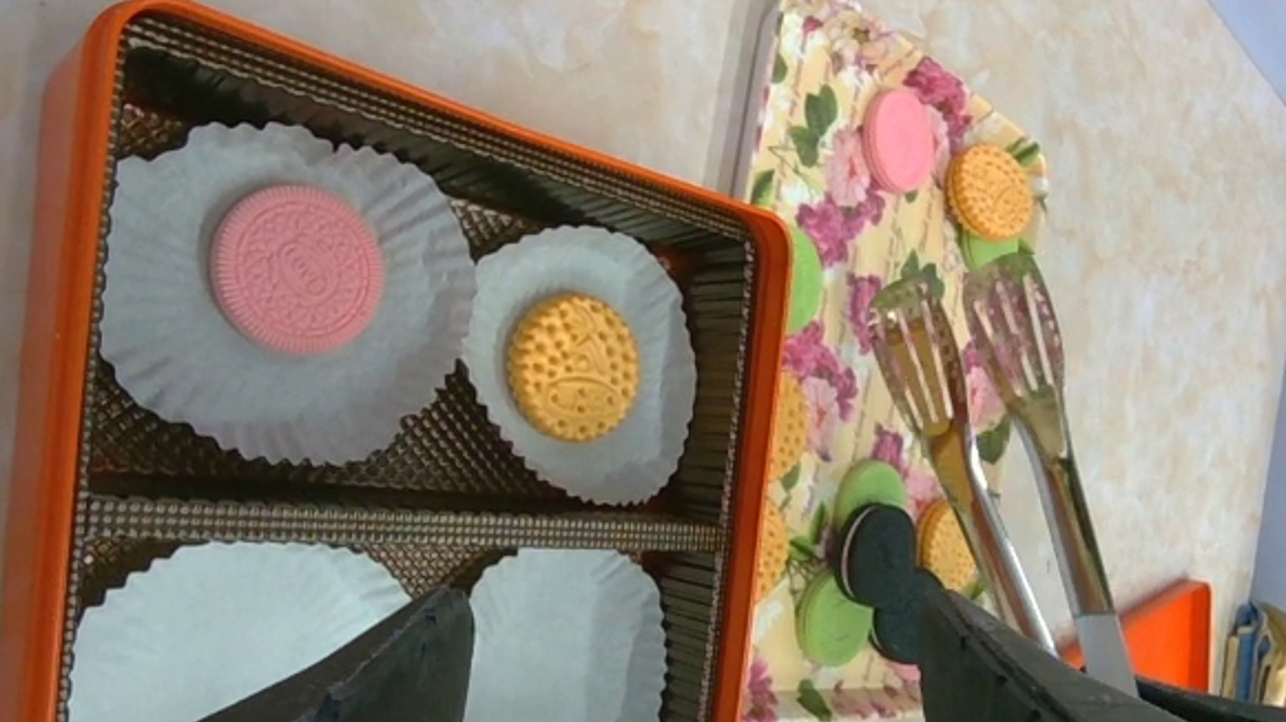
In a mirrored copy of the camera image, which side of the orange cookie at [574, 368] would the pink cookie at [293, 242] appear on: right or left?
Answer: right
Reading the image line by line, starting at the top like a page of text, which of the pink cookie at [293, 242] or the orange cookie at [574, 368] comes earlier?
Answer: the pink cookie
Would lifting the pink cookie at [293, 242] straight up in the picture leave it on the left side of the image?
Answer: yes
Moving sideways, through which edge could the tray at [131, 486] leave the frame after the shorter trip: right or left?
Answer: left
